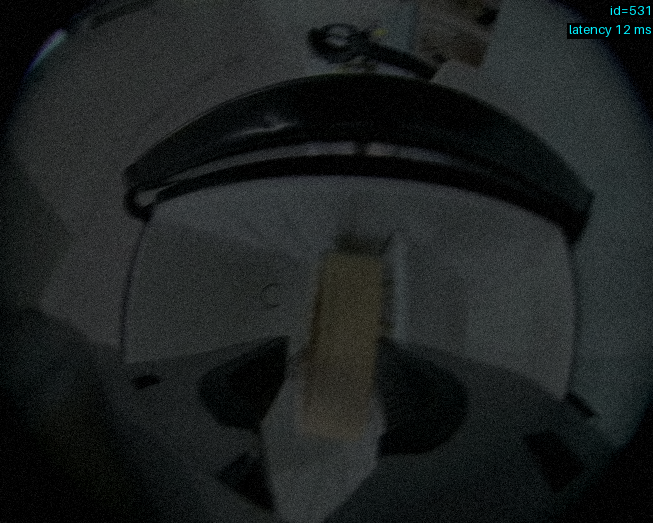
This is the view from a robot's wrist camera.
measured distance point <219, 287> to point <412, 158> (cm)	25.5
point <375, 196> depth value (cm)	7.8
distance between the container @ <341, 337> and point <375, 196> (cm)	8.3
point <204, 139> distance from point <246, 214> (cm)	5.6
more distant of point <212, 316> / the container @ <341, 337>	point <212, 316>
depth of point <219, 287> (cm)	19.5
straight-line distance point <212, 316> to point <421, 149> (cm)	27.4
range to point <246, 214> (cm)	10.2
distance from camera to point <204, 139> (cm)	6.0
